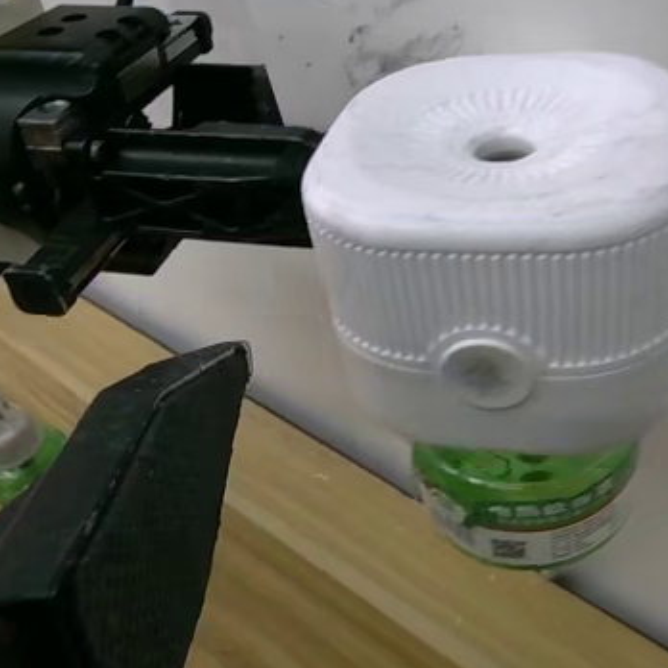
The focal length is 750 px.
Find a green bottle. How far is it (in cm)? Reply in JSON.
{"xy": [542, 513], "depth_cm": 14.2}
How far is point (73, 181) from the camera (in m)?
0.16
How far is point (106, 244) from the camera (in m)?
0.16
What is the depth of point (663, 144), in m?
0.10
